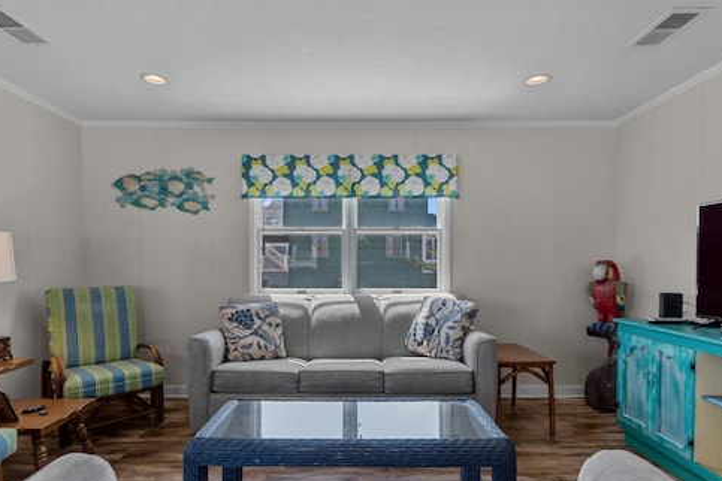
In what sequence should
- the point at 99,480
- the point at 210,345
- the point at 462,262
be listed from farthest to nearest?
the point at 462,262 → the point at 210,345 → the point at 99,480

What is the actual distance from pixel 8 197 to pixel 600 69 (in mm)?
4092

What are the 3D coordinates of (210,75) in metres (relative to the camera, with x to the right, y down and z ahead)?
(-1.00, -1.09, 3.47)

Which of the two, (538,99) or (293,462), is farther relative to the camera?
(538,99)

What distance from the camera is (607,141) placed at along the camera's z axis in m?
4.66

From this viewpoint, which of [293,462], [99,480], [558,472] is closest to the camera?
[99,480]

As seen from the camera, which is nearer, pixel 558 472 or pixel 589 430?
pixel 558 472

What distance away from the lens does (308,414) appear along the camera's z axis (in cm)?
252

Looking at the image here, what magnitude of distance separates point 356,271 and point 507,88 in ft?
6.34

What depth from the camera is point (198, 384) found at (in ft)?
11.3

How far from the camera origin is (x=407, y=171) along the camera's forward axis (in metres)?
4.58

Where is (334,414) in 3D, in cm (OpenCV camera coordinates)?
(-13, 86, 252)

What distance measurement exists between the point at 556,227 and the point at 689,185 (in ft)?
3.77

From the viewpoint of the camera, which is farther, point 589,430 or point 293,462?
point 589,430

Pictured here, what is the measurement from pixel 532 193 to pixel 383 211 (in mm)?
1329

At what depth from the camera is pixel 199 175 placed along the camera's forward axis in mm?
4572

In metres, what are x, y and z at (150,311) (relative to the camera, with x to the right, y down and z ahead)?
(-1.86, 0.63, 4.51)

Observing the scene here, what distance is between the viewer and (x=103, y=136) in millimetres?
4577

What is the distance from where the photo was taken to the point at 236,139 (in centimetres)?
461

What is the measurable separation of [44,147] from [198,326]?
1879 millimetres

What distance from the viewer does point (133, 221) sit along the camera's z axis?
4540 mm

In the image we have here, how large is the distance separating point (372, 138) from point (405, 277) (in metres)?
1.27

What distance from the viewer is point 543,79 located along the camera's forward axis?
11.8ft
